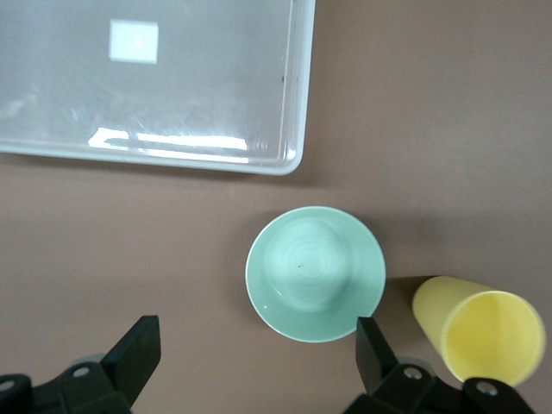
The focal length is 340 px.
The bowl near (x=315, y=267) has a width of 12.1 cm.
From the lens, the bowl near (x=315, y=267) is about 33.0 cm away.
